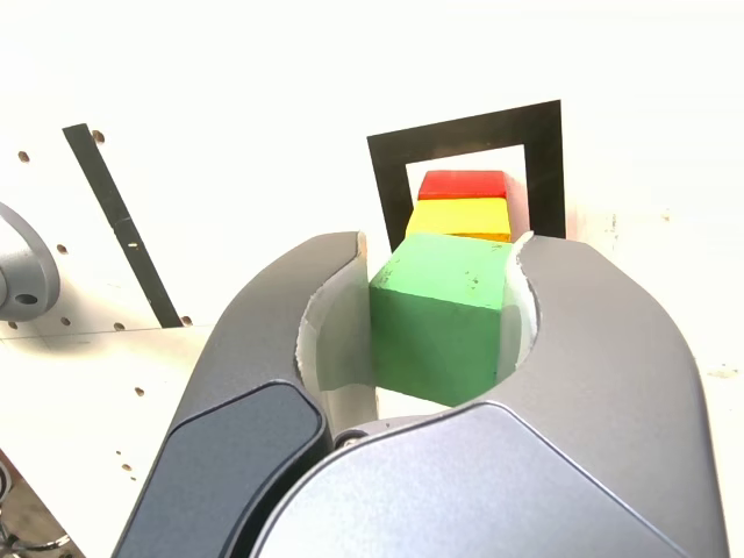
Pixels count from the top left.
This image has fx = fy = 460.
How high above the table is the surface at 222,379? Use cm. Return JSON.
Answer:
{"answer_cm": 19.1}
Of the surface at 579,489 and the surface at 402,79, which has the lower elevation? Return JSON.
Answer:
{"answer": "surface at 402,79"}
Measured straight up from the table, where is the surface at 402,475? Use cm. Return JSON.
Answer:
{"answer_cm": 20.7}
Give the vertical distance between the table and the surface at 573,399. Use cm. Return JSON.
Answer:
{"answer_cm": 19.2}
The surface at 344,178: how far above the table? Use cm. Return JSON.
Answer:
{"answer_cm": 0.0}
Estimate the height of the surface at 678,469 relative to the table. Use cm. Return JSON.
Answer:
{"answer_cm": 20.1}
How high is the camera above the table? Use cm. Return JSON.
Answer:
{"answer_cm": 24.4}
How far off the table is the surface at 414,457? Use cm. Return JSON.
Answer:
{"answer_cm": 20.4}
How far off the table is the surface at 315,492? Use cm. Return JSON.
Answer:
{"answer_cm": 21.0}
